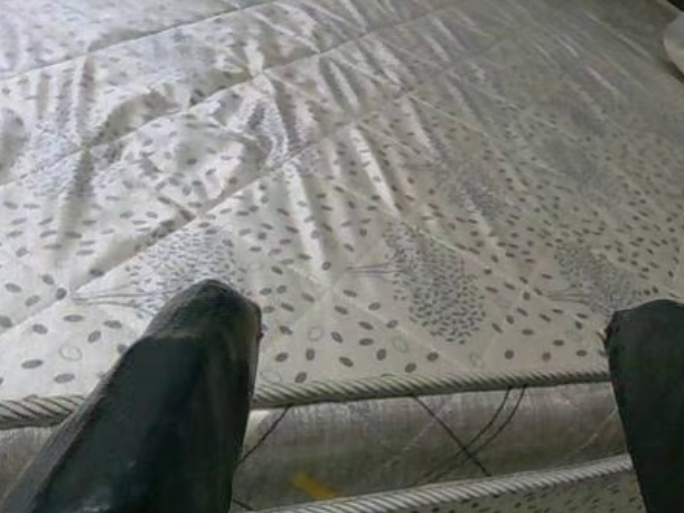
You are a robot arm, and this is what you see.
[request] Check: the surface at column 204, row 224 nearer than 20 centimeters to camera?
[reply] Nope
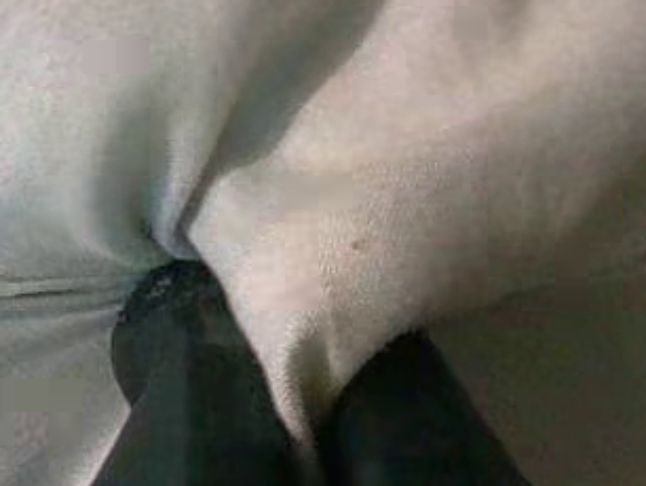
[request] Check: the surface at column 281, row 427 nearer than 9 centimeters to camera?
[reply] Yep
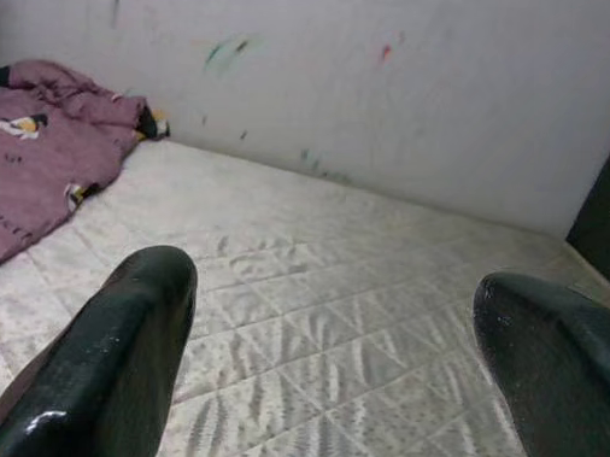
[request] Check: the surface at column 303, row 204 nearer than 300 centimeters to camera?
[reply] Yep
